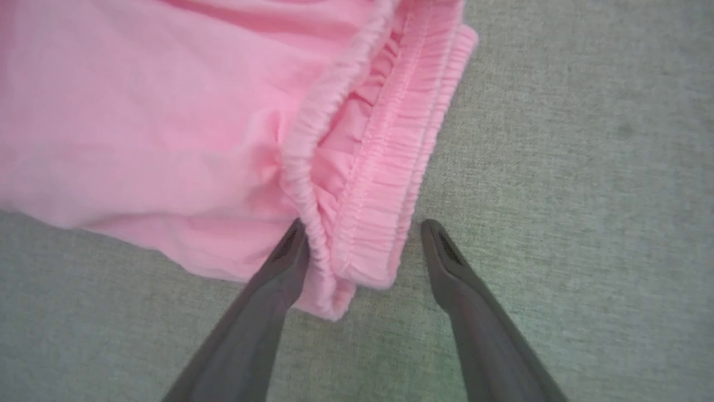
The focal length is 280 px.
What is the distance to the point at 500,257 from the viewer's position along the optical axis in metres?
0.10

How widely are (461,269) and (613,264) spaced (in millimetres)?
58

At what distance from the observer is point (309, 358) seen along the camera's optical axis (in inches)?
4.01

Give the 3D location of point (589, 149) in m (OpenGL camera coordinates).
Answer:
(0.083, 0.018, -0.096)

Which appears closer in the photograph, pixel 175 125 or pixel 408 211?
pixel 408 211

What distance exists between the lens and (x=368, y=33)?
0.10 m

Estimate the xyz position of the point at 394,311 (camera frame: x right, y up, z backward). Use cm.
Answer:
(1.3, -4.0, -9.9)

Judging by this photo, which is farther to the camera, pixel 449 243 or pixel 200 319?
pixel 200 319

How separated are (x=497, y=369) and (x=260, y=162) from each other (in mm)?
92

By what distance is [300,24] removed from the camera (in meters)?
0.11

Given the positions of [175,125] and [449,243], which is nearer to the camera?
[449,243]

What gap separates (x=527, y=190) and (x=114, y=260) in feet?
0.56

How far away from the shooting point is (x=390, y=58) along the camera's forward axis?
0.333 feet

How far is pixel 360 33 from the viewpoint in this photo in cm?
9.8

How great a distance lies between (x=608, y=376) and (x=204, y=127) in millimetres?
174

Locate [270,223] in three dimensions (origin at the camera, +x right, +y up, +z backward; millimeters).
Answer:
(-33, -9, -106)

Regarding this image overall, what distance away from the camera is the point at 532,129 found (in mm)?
100

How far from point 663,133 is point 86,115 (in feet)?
0.78

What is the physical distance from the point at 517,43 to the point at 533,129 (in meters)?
0.04

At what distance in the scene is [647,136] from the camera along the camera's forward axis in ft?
0.31

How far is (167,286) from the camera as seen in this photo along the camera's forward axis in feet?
0.37
